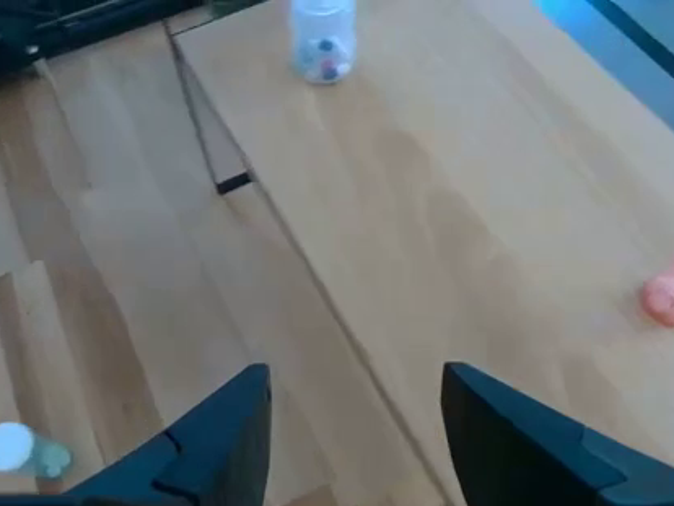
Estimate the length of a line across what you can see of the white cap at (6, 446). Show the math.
Actual span ≈ 2.6 cm
Opposite edges: (6, 422), (6, 471)
Apparent span = 471 - 422 = 49 px
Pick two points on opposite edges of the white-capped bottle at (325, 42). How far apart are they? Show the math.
Actual span ≈ 3.4 cm
Opposite edges: (292, 42), (355, 42)
Apparent span = 355 - 292 = 63 px
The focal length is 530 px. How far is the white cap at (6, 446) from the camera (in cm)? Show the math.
Depth = focal length × actual span / apparent span = 530 × 2.6 / 49 = 28.1 cm
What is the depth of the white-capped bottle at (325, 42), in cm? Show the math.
Depth = focal length × actual span / apparent span = 530 × 3.4 / 63 = 28.6 cm
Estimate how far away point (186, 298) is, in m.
0.395
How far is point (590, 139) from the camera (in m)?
0.265
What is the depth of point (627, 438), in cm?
20.0
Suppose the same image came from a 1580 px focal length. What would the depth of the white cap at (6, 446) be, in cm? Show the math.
Depth = focal length × actual span / apparent span = 1580 × 2.6 / 49 = 83.8 cm
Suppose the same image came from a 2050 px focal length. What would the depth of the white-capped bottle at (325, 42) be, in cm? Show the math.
Depth = focal length × actual span / apparent span = 2050 × 3.4 / 63 = 110.6 cm
